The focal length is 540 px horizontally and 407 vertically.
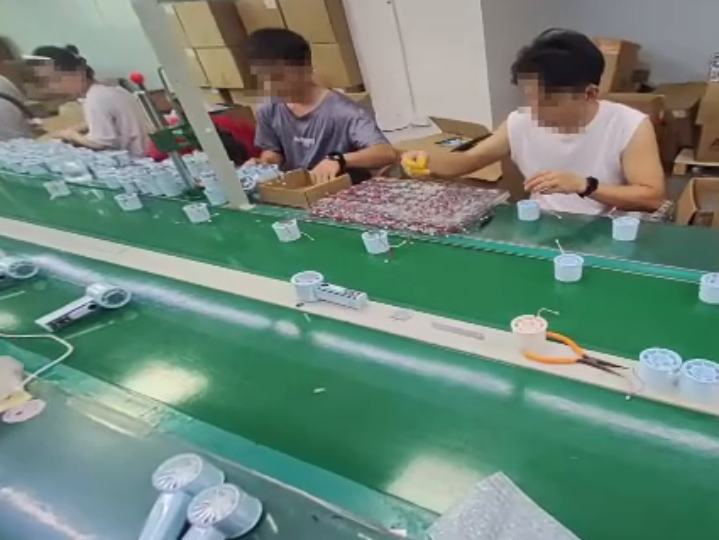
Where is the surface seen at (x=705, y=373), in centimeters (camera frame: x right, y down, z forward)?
(46.5, 18.7, 64.0)

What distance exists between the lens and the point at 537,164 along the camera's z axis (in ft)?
4.751

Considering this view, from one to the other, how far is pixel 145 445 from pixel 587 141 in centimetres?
127.5

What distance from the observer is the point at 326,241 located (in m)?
1.364

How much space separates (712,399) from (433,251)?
0.742m

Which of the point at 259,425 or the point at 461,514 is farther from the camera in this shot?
the point at 259,425

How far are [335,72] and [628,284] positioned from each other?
374.5cm

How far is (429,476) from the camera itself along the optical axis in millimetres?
664

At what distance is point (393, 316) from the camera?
0.998 m

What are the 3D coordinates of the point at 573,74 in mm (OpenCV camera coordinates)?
(502, -616, 1193)

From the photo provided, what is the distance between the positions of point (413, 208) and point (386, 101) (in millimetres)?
3044

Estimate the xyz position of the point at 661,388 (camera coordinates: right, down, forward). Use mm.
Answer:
(422, 223, 680)

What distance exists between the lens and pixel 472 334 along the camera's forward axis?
2.923ft

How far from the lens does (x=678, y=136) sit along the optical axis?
3.377 m

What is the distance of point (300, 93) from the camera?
2.039 metres

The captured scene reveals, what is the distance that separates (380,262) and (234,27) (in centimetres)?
381.7

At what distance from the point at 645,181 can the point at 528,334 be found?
2.489ft

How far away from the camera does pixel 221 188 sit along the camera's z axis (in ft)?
5.736

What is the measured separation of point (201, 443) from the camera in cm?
81.8
